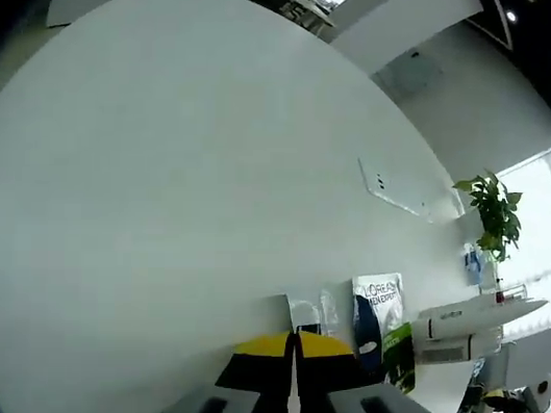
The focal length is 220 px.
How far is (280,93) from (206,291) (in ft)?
0.750

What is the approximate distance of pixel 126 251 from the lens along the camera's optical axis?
0.095m

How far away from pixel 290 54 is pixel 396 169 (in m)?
0.290

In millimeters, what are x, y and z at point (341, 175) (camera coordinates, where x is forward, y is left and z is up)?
(236, -72, 36)

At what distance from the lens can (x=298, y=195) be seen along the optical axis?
0.600 feet

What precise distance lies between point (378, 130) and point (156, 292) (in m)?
0.467

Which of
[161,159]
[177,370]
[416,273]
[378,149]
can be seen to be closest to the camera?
[177,370]

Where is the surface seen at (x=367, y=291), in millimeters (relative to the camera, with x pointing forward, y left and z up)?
(176, -83, -76)

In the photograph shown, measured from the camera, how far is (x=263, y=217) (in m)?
0.153

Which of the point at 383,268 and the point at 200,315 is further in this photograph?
the point at 383,268

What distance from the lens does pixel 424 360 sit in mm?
166

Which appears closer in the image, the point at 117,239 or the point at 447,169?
the point at 117,239

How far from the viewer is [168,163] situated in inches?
5.07

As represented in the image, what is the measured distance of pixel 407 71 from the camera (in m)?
2.234

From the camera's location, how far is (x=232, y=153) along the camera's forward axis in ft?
0.531

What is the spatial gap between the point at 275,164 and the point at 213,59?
150 millimetres

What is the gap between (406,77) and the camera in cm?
226.3

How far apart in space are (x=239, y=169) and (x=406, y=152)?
1.706ft

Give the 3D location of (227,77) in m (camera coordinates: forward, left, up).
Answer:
(0.199, 0.052, 0.136)

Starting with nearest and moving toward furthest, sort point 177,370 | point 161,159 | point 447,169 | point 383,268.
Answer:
1. point 177,370
2. point 161,159
3. point 383,268
4. point 447,169

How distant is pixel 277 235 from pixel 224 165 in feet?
0.205

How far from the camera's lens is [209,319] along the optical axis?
0.105m

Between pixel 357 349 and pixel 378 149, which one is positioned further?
pixel 378 149
